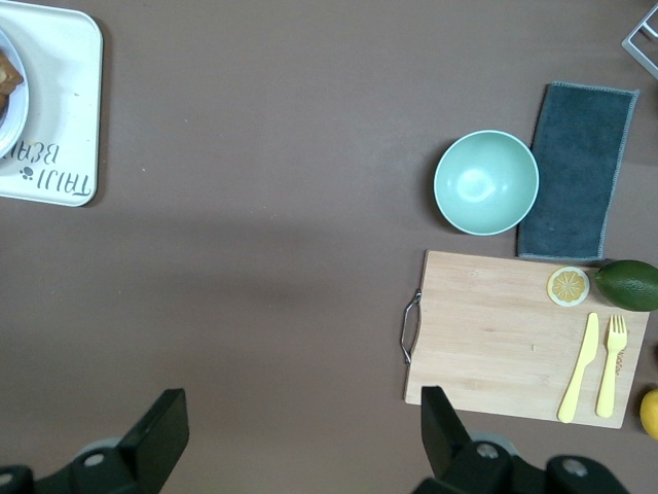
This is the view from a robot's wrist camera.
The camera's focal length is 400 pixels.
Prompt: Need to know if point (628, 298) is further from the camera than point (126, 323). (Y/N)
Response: N

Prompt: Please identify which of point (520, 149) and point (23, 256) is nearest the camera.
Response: Point (520, 149)

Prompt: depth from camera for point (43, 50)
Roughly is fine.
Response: 56 centimetres

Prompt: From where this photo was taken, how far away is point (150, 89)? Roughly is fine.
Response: 56 centimetres

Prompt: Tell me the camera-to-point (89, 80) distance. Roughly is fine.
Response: 56 centimetres

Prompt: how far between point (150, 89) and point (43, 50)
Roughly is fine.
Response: 16 centimetres

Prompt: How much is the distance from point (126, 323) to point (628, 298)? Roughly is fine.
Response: 71 centimetres

